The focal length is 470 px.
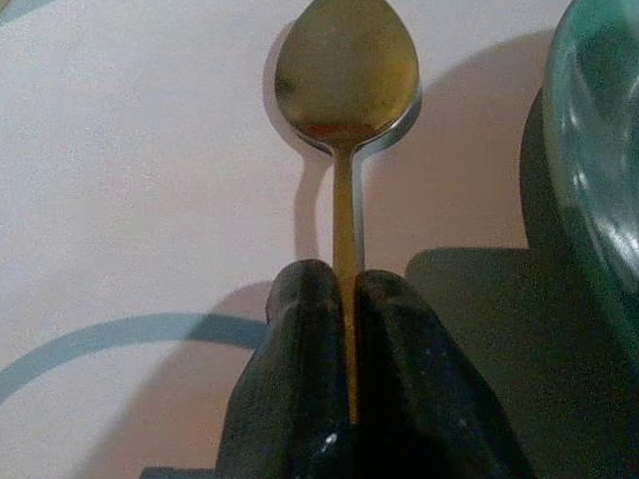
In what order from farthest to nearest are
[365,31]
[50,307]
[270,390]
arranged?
[365,31] → [50,307] → [270,390]

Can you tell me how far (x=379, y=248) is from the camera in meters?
0.12

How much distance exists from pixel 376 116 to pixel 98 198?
0.255 ft

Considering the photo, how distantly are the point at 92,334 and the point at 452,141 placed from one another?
102 mm

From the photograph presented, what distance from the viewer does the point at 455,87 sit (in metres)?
0.13

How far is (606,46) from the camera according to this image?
11.4 cm

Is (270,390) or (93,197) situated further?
(93,197)

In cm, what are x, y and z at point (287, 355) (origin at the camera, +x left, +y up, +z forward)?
(0.5, -1.7, 6.6)

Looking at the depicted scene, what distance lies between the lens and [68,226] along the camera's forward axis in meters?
0.12

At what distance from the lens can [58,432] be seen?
9.7cm

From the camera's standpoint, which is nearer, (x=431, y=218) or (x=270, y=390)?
(x=270, y=390)

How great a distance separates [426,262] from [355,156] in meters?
0.03

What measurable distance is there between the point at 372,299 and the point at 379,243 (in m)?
0.04

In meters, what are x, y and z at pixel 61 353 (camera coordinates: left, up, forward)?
(0.059, -0.026, 0.106)

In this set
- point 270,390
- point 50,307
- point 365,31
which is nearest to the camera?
point 270,390

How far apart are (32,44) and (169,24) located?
0.04 m

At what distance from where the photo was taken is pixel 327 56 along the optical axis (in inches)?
5.36

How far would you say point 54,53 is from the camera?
0.15m

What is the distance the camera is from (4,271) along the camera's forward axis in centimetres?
11.4

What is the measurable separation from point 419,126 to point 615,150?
4.6cm

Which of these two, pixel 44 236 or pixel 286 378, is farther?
pixel 44 236

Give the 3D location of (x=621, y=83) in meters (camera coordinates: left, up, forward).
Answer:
(-0.073, 0.038, 0.116)

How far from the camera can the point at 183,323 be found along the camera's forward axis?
4.28 inches
